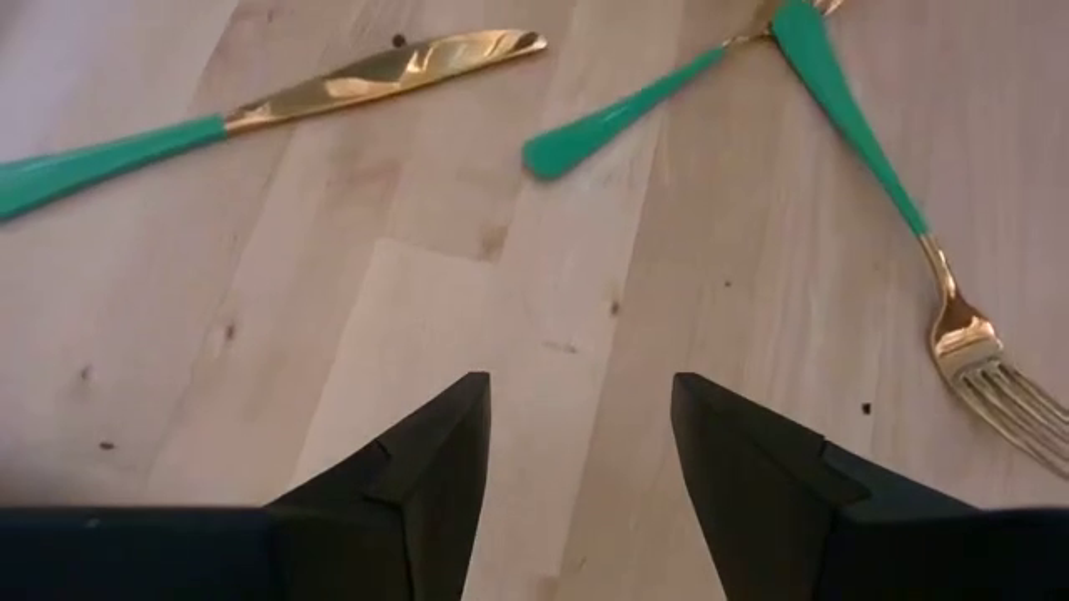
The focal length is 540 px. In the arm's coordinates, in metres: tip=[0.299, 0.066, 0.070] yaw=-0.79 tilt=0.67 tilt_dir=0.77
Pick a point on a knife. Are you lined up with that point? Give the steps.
Knife: at (251, 111)
Going straight down, the gripper lands at: (567, 435)
Offset right in the image ≈ -0.126 m
Offset up in the image ≈ 0.127 m
Image right, in the arm's axes = (cos(yaw), sin(yaw)) = (cos(-0.79), sin(-0.79)) = (0.704, -0.710)
Image up, in the arm's axes = (-sin(yaw), cos(yaw)) = (0.710, 0.704)
Move = offset right × image right + offset up × image up = -0.126 × (0.704, -0.710) + 0.127 × (0.710, 0.704) = (0.001, 0.179) m
Goal = tip + move = (0.299, 0.066) + (0.001, 0.179) = (0.300, 0.245) m
Distance to move = √(0.001² + 0.179²) = 0.179 m
Lined up (within 0.02 m)? 0.179 ≥ 0.02, so no
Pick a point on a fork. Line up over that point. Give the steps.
Fork: at (959, 334)
Going straight down, the gripper lands at: (567, 435)
Offset right in the image ≈ 0.144 m
Offset up in the image ≈ 0.036 m
Image right, in the arm's axes = (cos(yaw), sin(yaw)) = (cos(-0.79), sin(-0.79)) = (0.704, -0.710)
Image up, in the arm's axes = (-sin(yaw), cos(yaw)) = (0.710, 0.704)
Move = offset right × image right + offset up × image up = 0.144 × (0.704, -0.710) + 0.036 × (0.710, 0.704) = (0.127, -0.077) m
Goal = tip + move = (0.299, 0.066) + (0.127, -0.077) = (0.426, -0.011) m
Distance to move = √(0.127² + (-0.077)²) = 0.149 m
Lined up before the move (within 0.02 m)? 0.149 ≥ 0.02, so no
